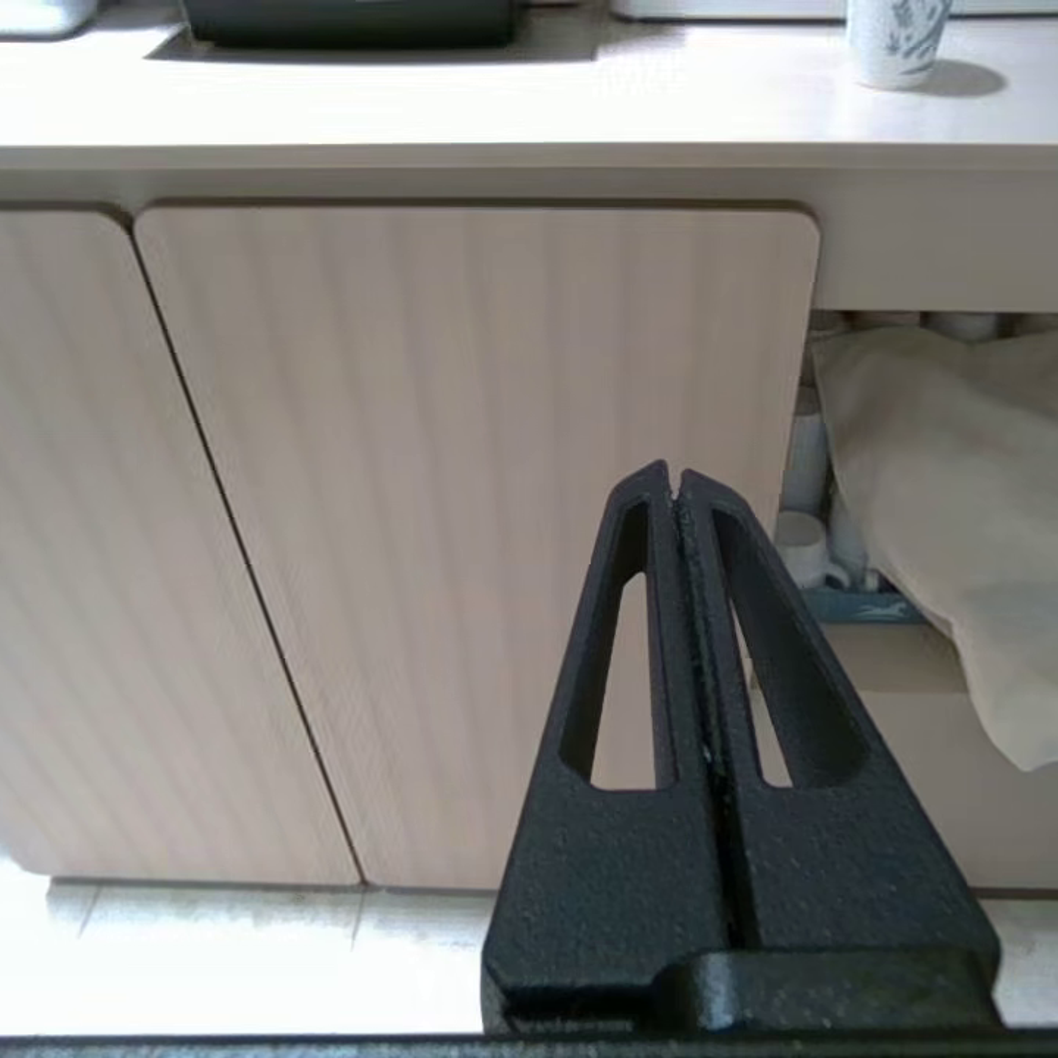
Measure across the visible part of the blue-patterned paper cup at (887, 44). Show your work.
Physical span ~ 5.1 cm
Edges: (850, 44), (938, 44)
Apparent span = 938 - 850 = 88 px
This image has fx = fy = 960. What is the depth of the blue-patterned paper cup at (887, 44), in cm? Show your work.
Distance from the camera = focal length * physical span / apparent span = 960 * 5.1 / 88 = 55.6 cm
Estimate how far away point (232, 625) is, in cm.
81.1
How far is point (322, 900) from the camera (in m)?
1.145
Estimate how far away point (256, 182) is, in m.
0.553
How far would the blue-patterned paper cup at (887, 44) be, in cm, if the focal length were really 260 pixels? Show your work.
Distance from the camera = focal length * physical span / apparent span = 260 * 5.1 / 88 = 15.1 cm
